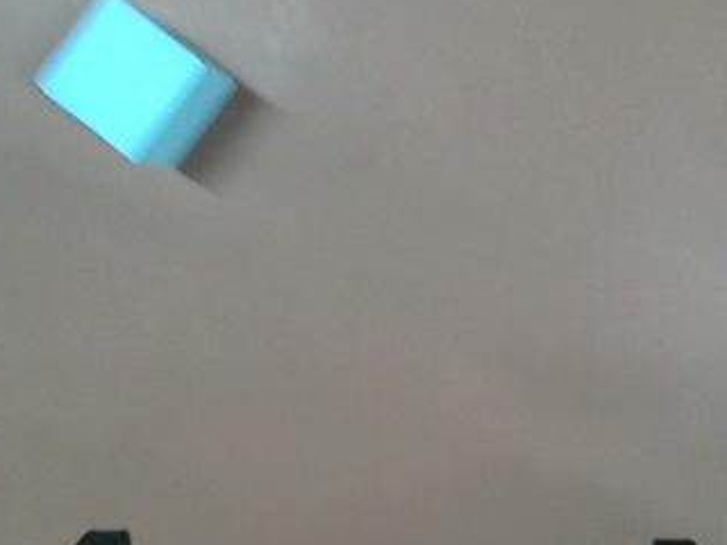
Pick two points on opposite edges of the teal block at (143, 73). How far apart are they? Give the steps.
Physical span ~ 6.1 cm
Opposite edges: (97, 136), (173, 34)
Apparent span = sqrt((173 - 97)**2 + (136 - 34)**2) = 127 px
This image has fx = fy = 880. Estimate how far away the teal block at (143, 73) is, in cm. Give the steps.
Depth = focal length * physical span / apparent span = 880 * 6.1 / 127 = 42.3 cm
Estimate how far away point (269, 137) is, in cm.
48.2
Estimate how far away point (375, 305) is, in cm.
48.8
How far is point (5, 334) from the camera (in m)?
0.49
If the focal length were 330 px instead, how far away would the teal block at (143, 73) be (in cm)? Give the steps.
Depth = focal length * physical span / apparent span = 330 * 6.1 / 127 = 15.9 cm
